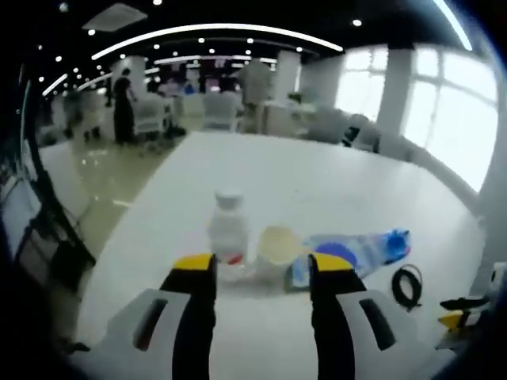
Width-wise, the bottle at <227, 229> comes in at 4 centimeters.
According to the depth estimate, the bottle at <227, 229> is 18 centimeters from the camera.
